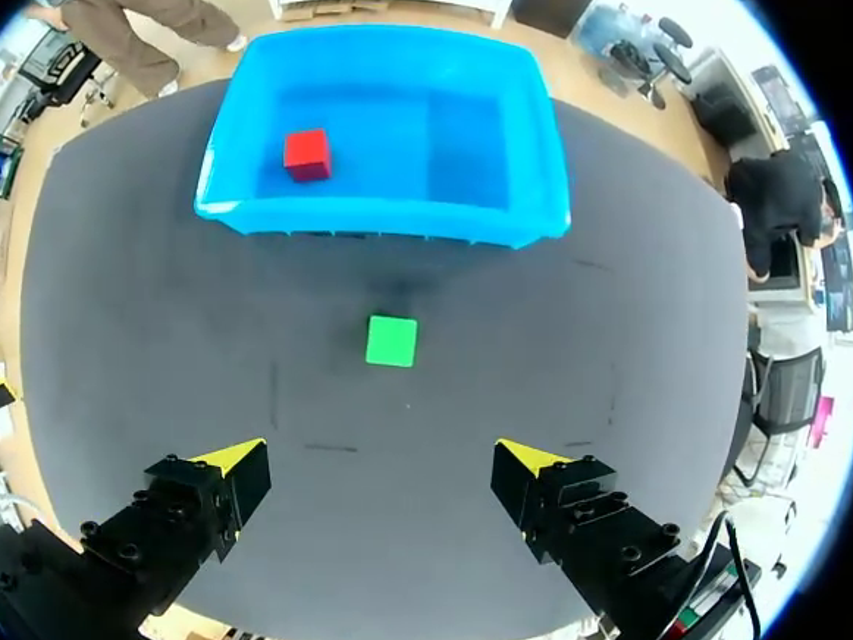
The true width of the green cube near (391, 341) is 3.1 centimetres.
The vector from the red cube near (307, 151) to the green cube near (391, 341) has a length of 14.5 centimetres.
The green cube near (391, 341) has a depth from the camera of 19.7 centimetres.
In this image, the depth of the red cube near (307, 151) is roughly 18.4 centimetres.
